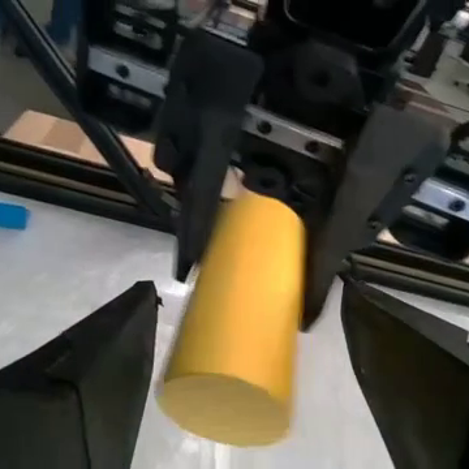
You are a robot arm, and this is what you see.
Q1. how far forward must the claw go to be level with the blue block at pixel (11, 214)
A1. 28.9 centimeters.

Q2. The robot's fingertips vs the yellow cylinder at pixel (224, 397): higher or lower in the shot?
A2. Higher.

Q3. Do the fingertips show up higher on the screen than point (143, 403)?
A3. Yes.

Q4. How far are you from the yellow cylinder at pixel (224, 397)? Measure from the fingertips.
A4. 2.8 centimeters.

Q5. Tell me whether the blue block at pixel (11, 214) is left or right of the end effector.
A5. Left.

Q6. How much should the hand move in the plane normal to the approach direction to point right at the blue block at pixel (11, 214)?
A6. Left: 19.7 centimeters and down: 7.0 centimeters.

